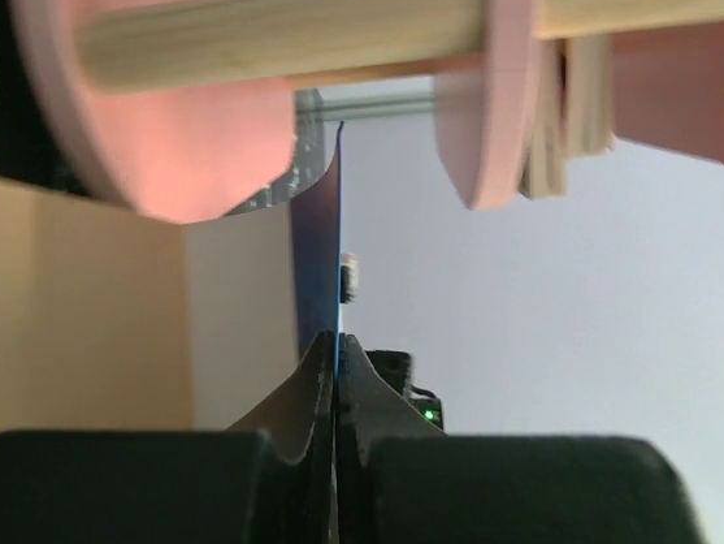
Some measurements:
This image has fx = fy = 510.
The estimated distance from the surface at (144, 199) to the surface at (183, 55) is 3.0 in.
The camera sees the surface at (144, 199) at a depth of 9.1 in.
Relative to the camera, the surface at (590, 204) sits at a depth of 35.5 in.
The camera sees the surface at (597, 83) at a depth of 11.0 in.
